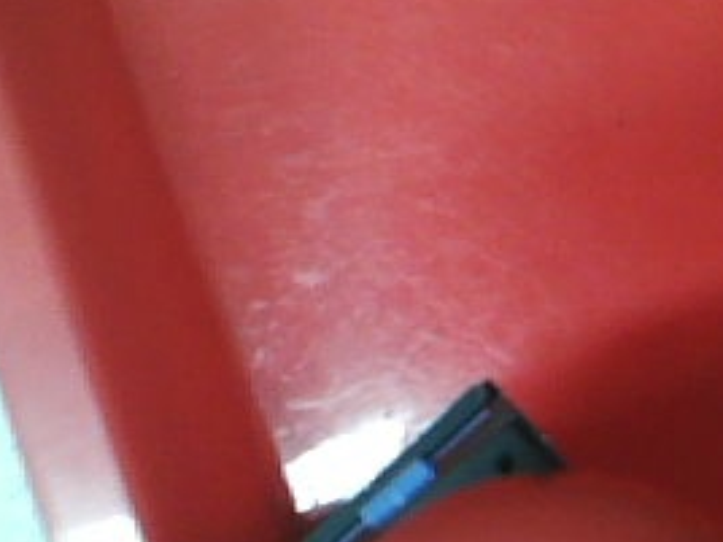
Query: Point (87, 33) is how far from the camera? (in millimeters)
Result: 210
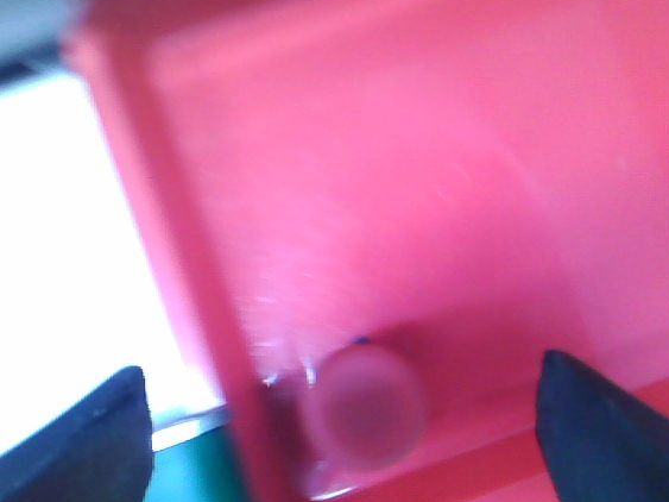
Query: Point (74, 251) is how far from the camera? (in millimeters)
Result: 281
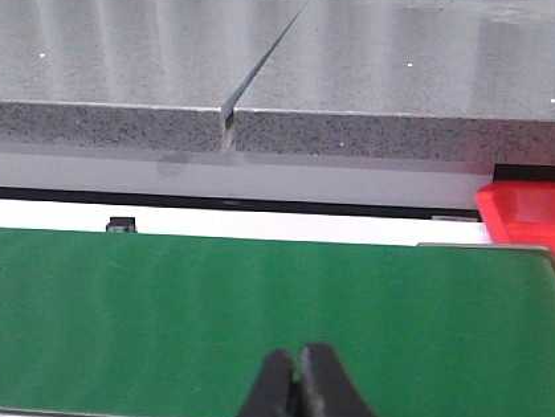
Query: Point (133, 373) is how far from the camera? (in millimeters)
Result: 284
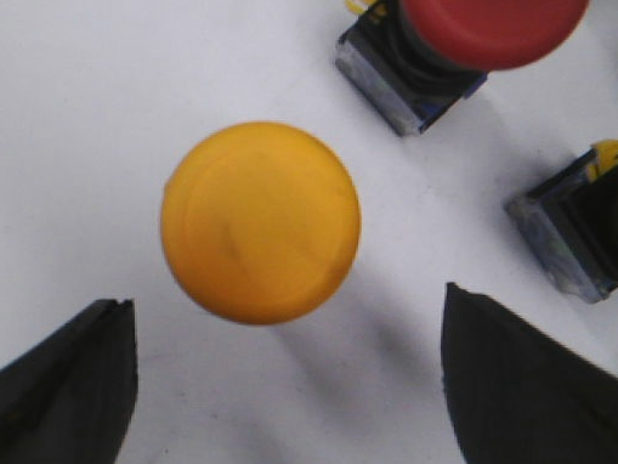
Query: Point (188, 164) is how far from the camera? (in millimeters)
Result: 110
